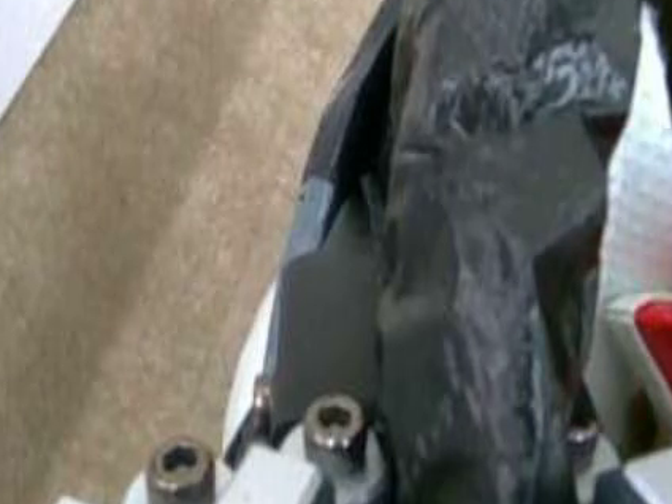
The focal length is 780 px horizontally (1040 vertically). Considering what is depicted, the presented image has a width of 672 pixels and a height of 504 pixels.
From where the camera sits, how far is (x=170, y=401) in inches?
20.76

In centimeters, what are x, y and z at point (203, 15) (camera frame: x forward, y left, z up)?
(64.8, 11.0, 14.9)

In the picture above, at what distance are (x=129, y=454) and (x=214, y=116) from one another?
0.699 ft

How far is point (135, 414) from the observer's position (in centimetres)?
51.9

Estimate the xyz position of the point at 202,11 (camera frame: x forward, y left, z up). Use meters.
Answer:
(0.649, 0.112, 0.151)

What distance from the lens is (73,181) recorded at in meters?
0.56

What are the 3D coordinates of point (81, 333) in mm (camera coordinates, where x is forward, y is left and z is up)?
(527, 173, -42)

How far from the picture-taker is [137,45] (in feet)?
2.03

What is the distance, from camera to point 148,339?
1.766ft

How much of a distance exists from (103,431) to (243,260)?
137 mm

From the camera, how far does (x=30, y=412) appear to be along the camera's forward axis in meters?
0.50

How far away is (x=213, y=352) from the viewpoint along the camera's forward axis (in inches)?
21.52

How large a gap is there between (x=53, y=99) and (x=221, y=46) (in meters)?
0.14

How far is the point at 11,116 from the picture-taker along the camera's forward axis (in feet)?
1.86

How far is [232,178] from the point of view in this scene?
60.0cm

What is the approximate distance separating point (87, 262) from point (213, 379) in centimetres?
10.8
